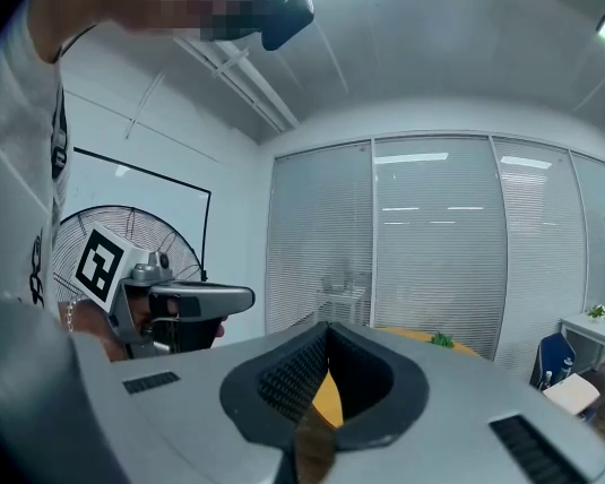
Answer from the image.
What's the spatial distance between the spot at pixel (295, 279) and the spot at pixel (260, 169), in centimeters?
145.6
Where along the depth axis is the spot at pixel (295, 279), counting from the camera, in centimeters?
174.7
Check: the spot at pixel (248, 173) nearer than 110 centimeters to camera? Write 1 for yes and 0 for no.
0
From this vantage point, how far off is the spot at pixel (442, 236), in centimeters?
111.1
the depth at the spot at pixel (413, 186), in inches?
49.5
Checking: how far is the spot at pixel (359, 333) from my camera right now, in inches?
3.5
